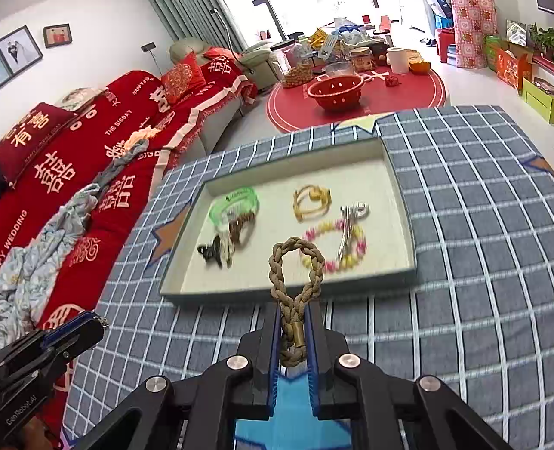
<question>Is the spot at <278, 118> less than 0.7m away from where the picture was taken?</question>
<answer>No</answer>
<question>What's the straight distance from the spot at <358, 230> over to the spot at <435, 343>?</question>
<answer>roughly 0.142m</answer>
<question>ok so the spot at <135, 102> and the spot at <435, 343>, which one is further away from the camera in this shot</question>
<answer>The spot at <135, 102> is farther.</answer>
